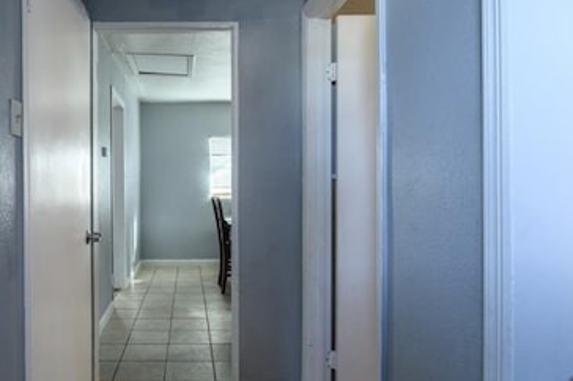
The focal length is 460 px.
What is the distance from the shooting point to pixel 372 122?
2.44 meters

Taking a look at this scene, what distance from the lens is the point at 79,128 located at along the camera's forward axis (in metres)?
2.18

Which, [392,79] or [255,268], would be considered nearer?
[392,79]

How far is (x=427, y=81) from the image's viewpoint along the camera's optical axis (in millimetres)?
1316

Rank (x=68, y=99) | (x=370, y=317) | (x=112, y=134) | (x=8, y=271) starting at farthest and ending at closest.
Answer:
(x=112, y=134) > (x=370, y=317) > (x=68, y=99) > (x=8, y=271)

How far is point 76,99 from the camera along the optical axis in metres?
2.11

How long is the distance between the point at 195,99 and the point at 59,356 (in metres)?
5.35

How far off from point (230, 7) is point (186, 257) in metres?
5.03

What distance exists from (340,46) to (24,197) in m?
1.71

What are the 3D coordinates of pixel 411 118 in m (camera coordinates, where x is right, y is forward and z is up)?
(0.35, 1.40, 0.20)

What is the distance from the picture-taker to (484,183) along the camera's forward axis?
1.07 metres

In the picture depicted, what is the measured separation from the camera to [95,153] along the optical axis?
2526mm

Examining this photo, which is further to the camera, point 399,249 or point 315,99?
point 315,99

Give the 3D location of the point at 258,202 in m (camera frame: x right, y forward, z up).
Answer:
(-0.16, 2.58, -0.07)

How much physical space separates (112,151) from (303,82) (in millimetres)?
2907

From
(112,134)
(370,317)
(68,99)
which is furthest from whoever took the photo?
(112,134)

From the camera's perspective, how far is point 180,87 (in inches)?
229

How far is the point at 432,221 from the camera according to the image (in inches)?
50.5

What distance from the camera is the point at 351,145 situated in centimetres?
243

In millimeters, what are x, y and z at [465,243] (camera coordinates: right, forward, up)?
(412, 1143, -127)

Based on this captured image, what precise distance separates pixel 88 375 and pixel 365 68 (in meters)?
2.15

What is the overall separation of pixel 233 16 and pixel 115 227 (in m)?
3.29

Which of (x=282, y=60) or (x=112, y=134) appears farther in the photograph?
(x=112, y=134)
